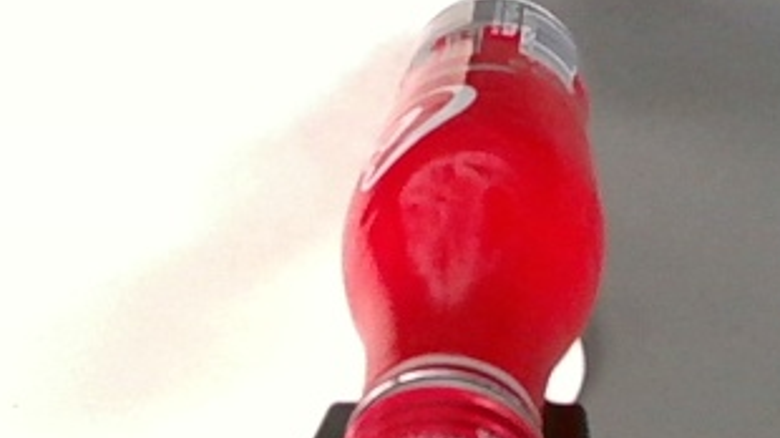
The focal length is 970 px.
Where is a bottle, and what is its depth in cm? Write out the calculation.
Position in the image: (466, 225)
Endpoints: (346, 284), (581, 331)
Apparent span = √((581 - 346)² + (331 - 284)²) = 240 px
True span ≈ 4.0 cm
Distance from the camera = focal length · true span / apparent span = 970 · 4.0 / 240 = 16.2 cm
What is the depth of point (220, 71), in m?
0.366
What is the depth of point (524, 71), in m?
0.204
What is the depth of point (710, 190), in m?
0.375
